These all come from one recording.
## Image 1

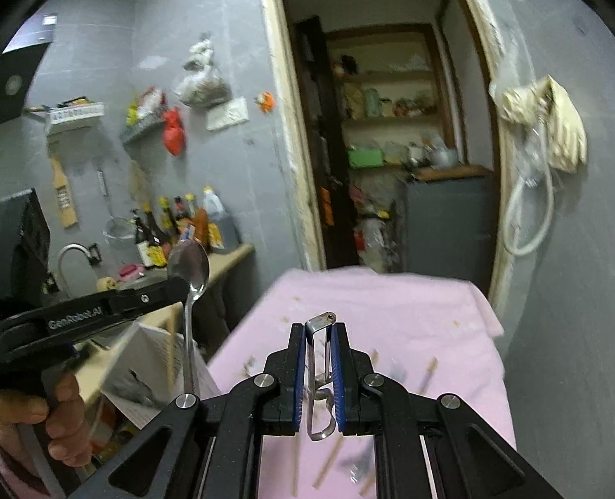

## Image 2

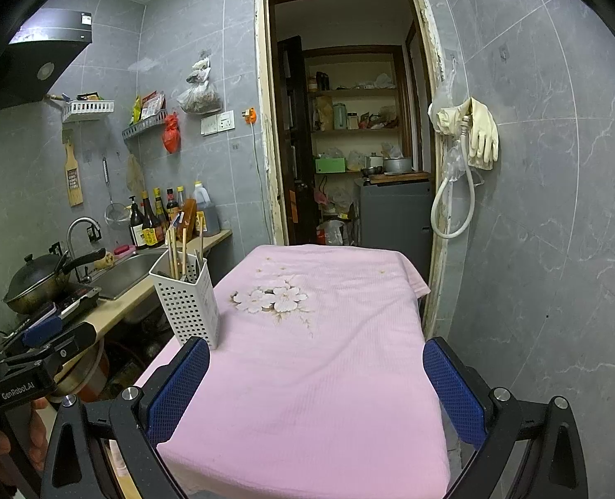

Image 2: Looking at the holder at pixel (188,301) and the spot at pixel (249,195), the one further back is the spot at pixel (249,195).
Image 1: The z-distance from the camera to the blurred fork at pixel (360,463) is 20.9cm.
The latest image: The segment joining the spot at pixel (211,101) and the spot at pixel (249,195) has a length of 46.9cm.
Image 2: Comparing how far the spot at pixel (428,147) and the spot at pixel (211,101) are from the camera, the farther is the spot at pixel (428,147).
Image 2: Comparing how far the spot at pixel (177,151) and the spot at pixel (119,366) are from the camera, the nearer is the spot at pixel (119,366).
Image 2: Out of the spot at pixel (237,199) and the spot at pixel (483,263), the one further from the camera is the spot at pixel (237,199).
